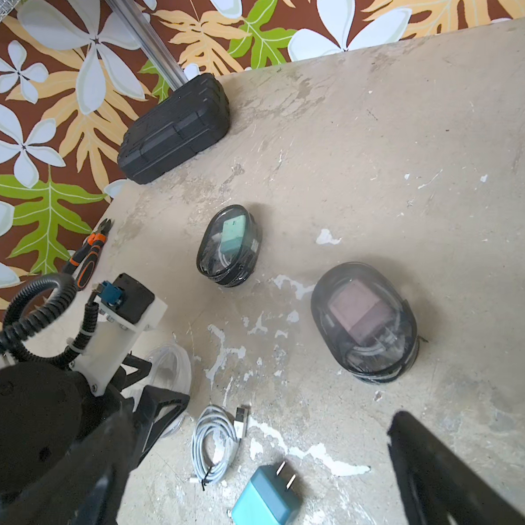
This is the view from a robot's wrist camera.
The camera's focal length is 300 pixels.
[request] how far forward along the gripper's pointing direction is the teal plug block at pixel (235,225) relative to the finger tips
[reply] Around 31.2 centimeters to go.
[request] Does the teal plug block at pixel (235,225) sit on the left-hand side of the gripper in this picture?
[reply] yes
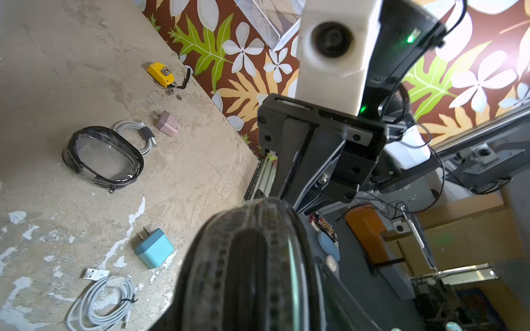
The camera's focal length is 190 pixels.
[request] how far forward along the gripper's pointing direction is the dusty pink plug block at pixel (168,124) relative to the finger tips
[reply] Around 36.6 centimeters to go.
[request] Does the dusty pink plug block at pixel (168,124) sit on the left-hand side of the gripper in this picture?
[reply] yes
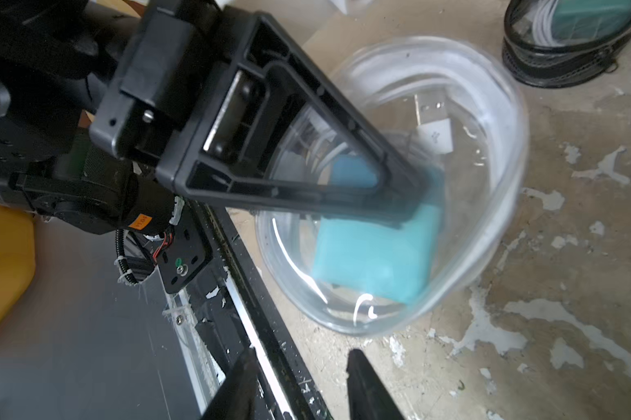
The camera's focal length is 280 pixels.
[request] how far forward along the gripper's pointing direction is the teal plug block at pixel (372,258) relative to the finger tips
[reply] Around 1.6 centimeters to go.
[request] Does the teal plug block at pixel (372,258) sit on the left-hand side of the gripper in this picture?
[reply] no
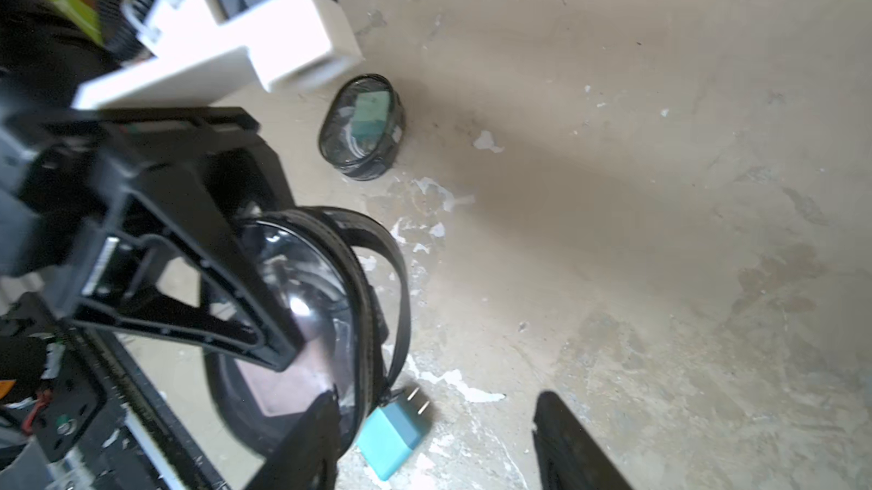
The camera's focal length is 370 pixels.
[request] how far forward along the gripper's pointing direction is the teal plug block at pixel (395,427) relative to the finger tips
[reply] Around 11.9 centimeters to go.
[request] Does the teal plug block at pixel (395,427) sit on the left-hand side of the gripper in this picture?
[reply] yes
